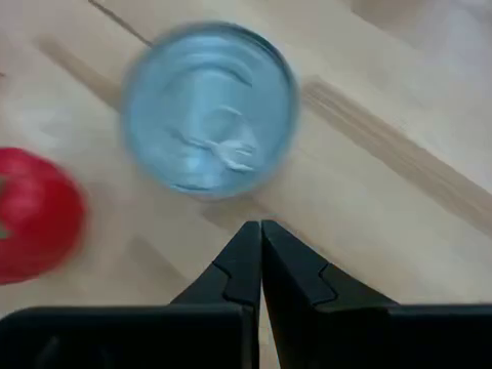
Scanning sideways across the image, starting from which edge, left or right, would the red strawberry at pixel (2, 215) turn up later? right
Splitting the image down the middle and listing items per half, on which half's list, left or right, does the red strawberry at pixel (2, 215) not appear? right
